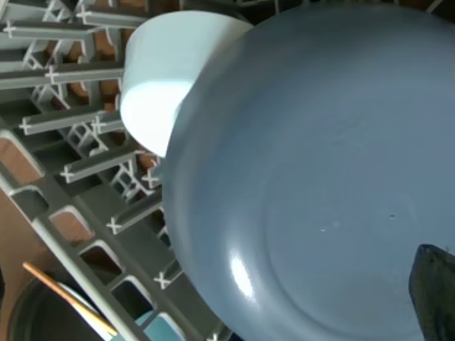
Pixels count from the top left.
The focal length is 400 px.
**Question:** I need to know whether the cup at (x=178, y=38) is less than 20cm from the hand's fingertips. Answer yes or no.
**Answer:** Yes

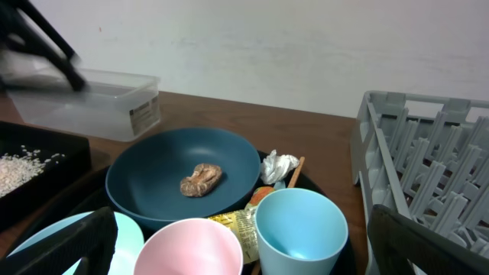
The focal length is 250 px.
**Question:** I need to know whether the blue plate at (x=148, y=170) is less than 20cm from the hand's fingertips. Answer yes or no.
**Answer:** No

